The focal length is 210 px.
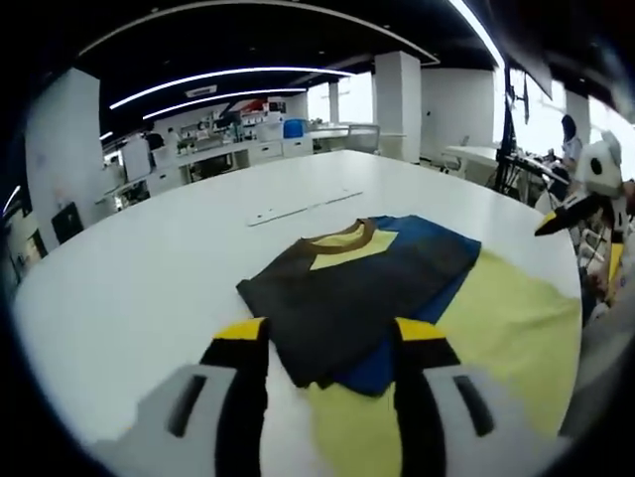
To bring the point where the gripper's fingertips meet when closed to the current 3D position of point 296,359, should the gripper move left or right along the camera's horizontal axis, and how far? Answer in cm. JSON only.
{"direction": "left", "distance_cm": 2.5}

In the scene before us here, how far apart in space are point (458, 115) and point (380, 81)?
178.9 centimetres

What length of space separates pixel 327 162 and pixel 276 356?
2.672 ft

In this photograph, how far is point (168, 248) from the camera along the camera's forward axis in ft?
1.103

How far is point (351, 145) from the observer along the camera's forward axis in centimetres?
254.0

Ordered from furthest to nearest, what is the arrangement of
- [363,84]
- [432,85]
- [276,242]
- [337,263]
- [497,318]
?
[363,84]
[432,85]
[276,242]
[337,263]
[497,318]

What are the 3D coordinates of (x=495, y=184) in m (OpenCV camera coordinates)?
(0.756, -0.230, 0.694)

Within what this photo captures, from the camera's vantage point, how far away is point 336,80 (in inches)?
197.79

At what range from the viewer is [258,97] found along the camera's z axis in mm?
5396

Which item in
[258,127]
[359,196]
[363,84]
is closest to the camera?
[359,196]

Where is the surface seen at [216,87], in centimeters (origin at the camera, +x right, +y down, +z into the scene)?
(-302.8, -405.5, 411.1)

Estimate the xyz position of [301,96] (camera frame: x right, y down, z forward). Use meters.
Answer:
(-0.867, -4.661, 5.919)

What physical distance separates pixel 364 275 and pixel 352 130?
2656 millimetres

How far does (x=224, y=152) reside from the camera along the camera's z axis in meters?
2.026

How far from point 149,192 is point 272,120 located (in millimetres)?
1586

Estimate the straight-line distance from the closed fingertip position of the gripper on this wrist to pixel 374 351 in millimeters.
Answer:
81

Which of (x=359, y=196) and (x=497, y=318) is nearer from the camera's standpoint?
(x=497, y=318)

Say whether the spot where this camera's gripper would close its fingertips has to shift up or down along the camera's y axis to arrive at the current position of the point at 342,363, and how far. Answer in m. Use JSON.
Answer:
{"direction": "down", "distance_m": 0.058}

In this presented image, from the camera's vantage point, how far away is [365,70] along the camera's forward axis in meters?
4.182

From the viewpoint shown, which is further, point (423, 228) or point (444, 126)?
point (444, 126)

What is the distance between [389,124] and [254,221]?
410.0cm

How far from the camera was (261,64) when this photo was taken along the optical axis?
3.375 m

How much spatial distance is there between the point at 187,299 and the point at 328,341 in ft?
0.646

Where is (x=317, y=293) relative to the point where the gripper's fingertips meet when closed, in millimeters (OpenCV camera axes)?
(-7, 15, 106)

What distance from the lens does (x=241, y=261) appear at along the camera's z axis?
0.975ft

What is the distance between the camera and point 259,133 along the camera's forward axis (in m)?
2.220

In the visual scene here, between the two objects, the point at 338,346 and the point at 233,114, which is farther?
the point at 233,114
